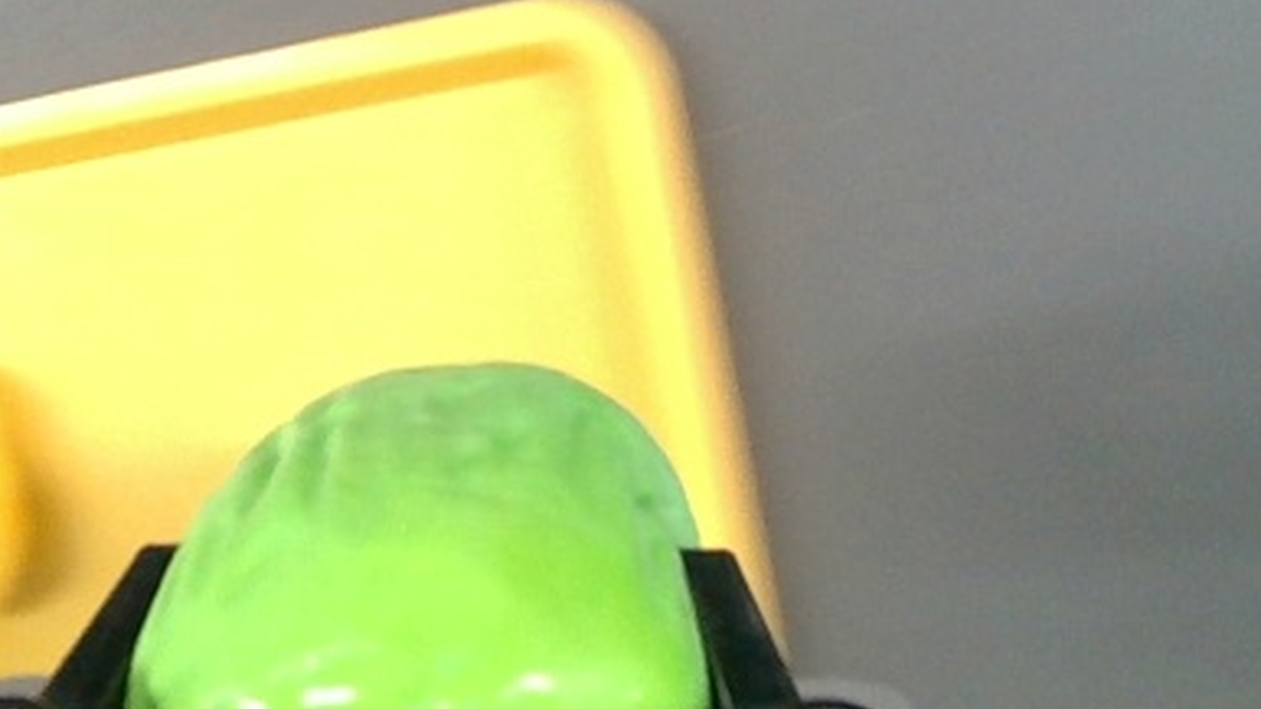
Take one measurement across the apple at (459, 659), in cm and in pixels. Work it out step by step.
Real span: about 5.5 cm
Edge pixels: (132, 659), (704, 659)
Apparent span = 704 - 132 = 572 px
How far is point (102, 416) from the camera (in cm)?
45.4
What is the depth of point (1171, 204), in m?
0.423
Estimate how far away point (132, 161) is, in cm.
44.6
